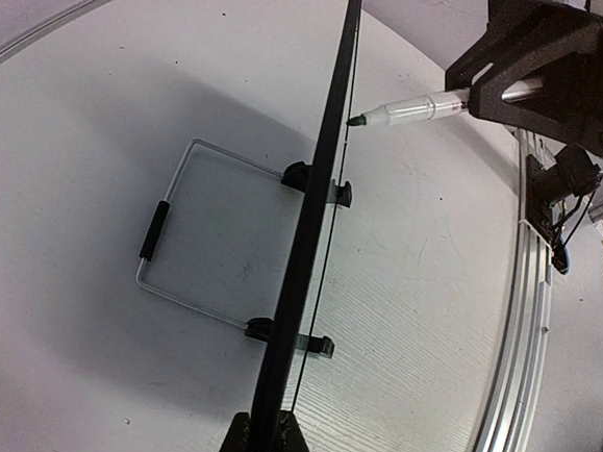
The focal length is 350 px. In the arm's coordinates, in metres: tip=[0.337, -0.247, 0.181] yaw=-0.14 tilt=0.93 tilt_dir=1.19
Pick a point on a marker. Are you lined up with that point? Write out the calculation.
Marker: at (411, 108)
Where the gripper would land if lowered straight down: (196, 409)
Error right in the picture ≈ 0.041 m
Error up in the picture ≈ 0.101 m
Picture right, in the arm's axes = (cos(yaw), sin(yaw)) = (cos(-0.14), sin(-0.14)) = (0.990, -0.140)
Picture up, in the arm's axes = (-sin(yaw), cos(yaw)) = (0.140, 0.990)
Move = error right × picture right + error up × picture up = 0.041 × (0.990, -0.140) + 0.101 × (0.140, 0.990) = (0.055, 0.094) m
Target = tip + move = (0.337, -0.247) + (0.055, 0.094) = (0.392, -0.153) m
Length of the move = √(0.055² + 0.094²) = 0.109 m
Lined up (within 0.02 m)? 0.109 ≥ 0.02, so no
